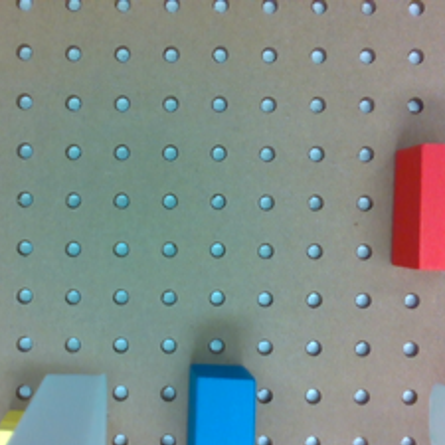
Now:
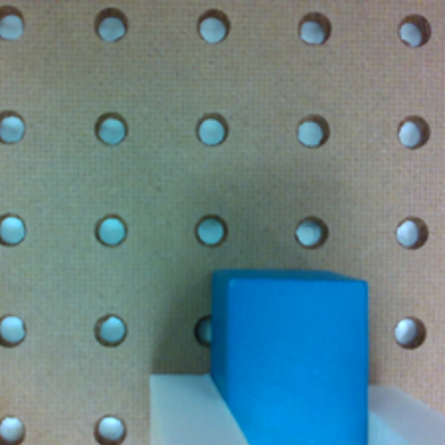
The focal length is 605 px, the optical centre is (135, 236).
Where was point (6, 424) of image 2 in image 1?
[117, 437]
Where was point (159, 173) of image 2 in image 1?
[191, 318]
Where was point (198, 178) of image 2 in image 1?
[210, 321]
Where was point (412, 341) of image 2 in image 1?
[314, 399]
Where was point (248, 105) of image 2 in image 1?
[234, 286]
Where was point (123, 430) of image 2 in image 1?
[174, 441]
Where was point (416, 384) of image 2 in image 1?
[316, 421]
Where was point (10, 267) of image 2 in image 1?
[121, 363]
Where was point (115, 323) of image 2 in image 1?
[170, 389]
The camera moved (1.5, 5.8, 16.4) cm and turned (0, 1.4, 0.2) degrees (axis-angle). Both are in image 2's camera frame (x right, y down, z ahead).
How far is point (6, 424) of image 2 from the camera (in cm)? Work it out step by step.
Match in image 1: (117, 437)
Lens distortion: small
With the camera's turn undone = (117, 437) rotated by (0, -1.4, -0.2) degrees = (103, 437)
Disparity in x = 103 - 6 = 97 px
Pixels from centre = 103 - 135 = -32 px
Depth = (focal length * move right - pixels from centre * move ahead) / disparity = (605 * 1.5 - (-32) * 16.4) / 97 = (907.5 - (-524.8)) / 97 = 1432.3 / 97 = 14.8 cm
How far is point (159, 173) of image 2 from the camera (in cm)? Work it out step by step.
Match in image 1: (191, 318)
Lens distortion: small
With the camera's turn undone = (191, 318) rotated by (0, -1.4, -0.2) degrees = (176, 318)
Disparity in y = 318 - 173 = 145 px
Pixels from centre = 318 - 236 = 82 px
Depth = (focal length * move down - pixels from centre * move ahead) / disparity = (605 * 5.8 - 82 * 16.4) / 145 = (3509 - 1344.8) / 145 = 2164.2 / 145 = 14.9 cm
